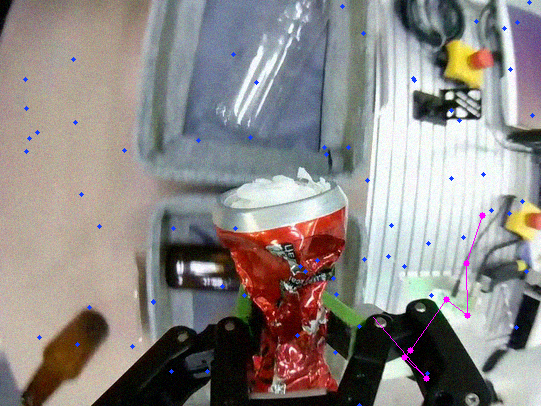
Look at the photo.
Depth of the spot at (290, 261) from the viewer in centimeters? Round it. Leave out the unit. 11
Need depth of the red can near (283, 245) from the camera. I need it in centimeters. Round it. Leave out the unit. 10
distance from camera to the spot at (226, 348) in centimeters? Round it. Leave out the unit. 10
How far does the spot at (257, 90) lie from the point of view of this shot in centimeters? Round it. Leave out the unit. 35
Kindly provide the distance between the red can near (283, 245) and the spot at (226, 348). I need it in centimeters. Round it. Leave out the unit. 4
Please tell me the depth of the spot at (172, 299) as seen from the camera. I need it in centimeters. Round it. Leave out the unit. 36
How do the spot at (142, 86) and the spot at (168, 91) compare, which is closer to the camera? spot at (142, 86)
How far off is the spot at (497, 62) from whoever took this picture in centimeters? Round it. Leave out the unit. 50
